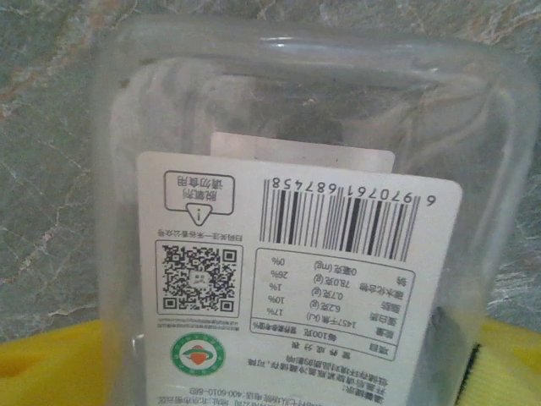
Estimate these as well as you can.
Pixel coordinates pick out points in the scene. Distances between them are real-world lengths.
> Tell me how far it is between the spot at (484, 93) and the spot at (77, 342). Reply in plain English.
The spot at (484, 93) and the spot at (77, 342) are 5.3 in apart.
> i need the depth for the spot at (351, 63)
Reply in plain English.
Along the camera's viewing axis, the spot at (351, 63) is 4.1 in out.
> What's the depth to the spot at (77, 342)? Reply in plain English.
From the lens, the spot at (77, 342) is about 3.1 in away.
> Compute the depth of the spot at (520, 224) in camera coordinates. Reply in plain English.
The camera's distance to the spot at (520, 224) comes out to 4.4 in.
